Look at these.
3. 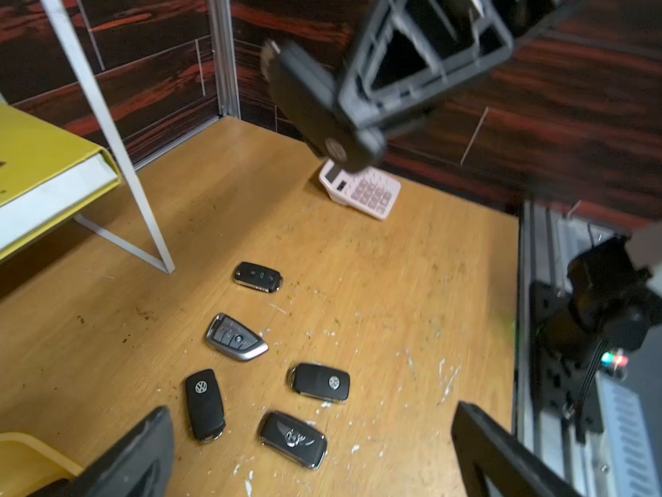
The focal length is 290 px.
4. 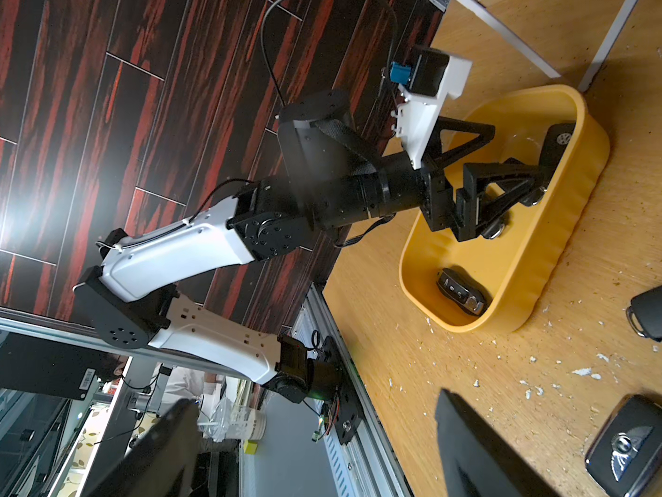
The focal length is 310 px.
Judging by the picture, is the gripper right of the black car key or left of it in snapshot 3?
right
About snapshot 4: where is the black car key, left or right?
right
